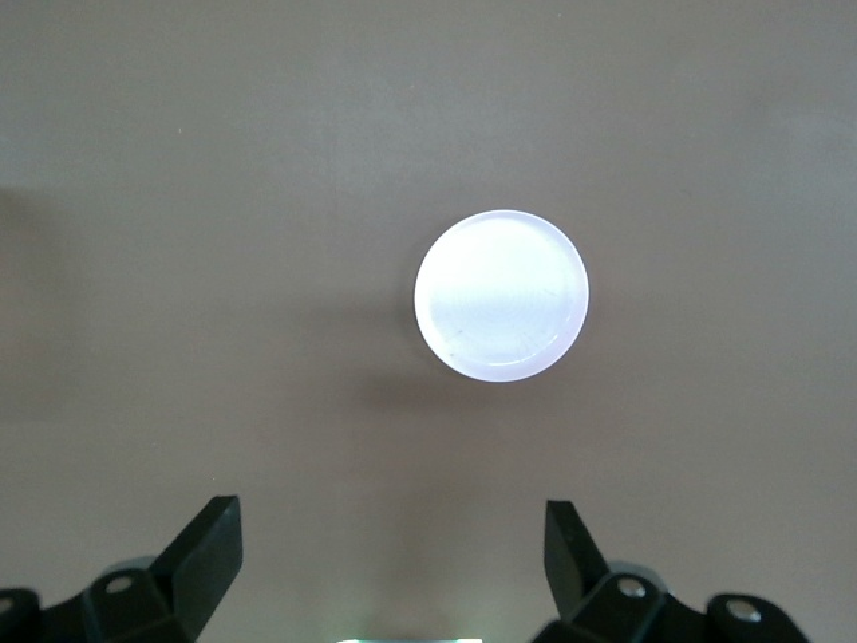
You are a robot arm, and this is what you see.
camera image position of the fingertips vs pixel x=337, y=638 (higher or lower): Higher
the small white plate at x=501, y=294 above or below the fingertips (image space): Above
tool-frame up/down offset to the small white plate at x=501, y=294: Up: 4.5 cm
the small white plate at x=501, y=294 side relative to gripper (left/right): Right
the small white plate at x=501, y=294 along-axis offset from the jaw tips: 41.0 cm
